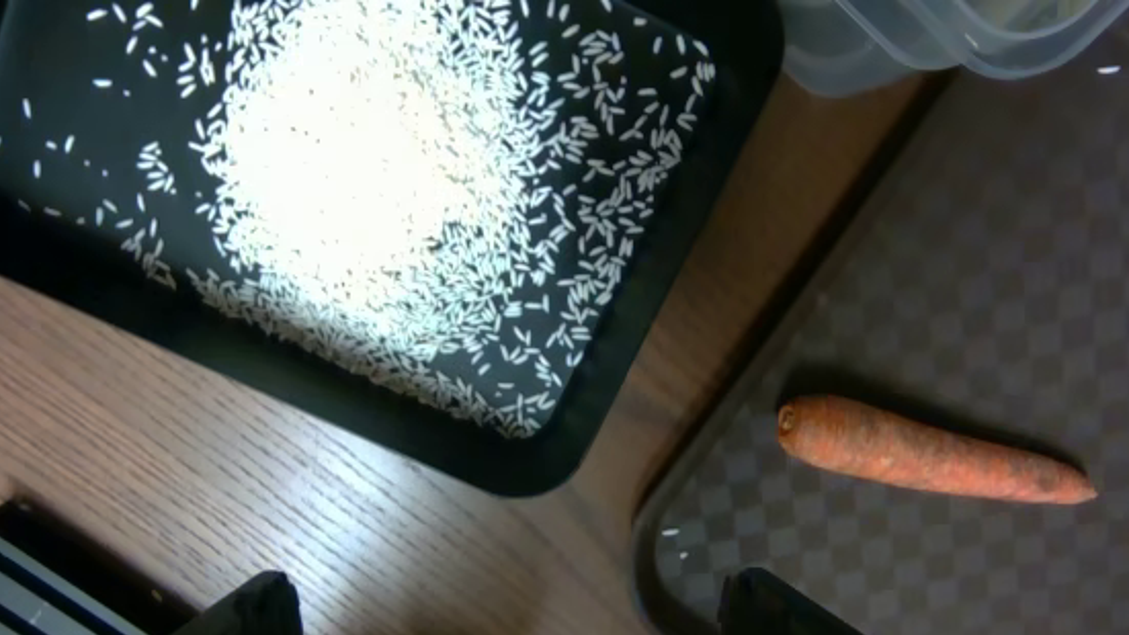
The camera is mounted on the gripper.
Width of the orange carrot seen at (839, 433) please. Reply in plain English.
Around 2.3 cm across.
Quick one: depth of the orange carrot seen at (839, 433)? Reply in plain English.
Around 24.0 cm.
